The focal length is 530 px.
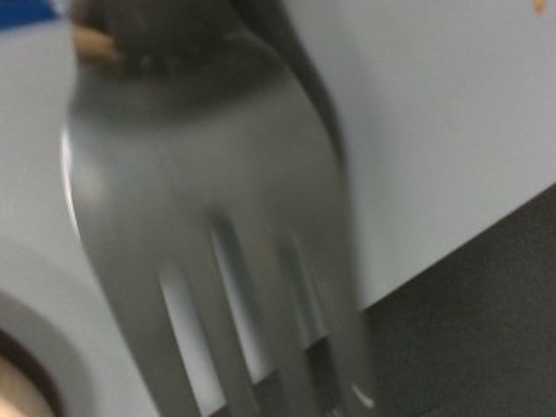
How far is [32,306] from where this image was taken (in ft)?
0.345

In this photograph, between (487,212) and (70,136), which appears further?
(487,212)

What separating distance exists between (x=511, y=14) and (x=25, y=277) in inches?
3.92

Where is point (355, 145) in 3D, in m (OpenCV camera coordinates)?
(0.013, -0.012, 0.100)

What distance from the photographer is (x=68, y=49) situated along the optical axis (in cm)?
7.8

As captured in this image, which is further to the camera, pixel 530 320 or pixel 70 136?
pixel 530 320

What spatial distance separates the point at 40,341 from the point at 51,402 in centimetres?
2.0

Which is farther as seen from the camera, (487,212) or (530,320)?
(530,320)

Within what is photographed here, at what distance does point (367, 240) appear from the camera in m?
0.115

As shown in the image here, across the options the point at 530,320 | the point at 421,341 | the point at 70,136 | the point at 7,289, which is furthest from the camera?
the point at 421,341

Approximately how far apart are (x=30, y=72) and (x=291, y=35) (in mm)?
40

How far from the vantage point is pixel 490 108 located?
102 millimetres

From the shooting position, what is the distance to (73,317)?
0.358ft

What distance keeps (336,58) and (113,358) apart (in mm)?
80

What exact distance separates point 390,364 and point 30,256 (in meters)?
0.228

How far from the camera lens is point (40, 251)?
0.098 meters

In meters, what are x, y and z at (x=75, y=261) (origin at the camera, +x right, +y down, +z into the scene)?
(-0.040, 0.010, 0.101)

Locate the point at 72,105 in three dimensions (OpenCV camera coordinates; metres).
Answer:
(-0.032, -0.015, 0.081)

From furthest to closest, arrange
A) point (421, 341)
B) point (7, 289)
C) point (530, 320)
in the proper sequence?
point (421, 341) > point (530, 320) > point (7, 289)

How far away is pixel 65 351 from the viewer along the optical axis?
0.114 m

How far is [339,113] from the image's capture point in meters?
0.095

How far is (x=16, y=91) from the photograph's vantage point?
81mm
